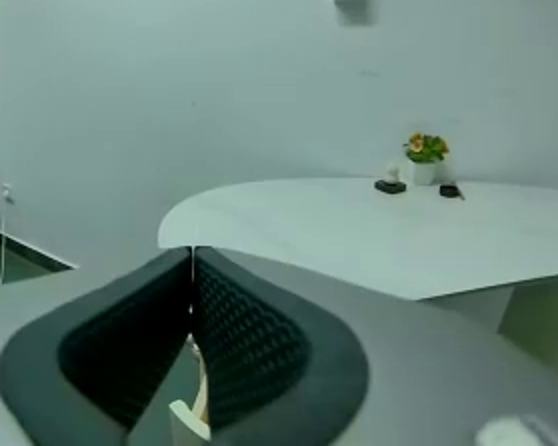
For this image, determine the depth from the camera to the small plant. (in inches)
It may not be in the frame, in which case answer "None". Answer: 32.6 inches
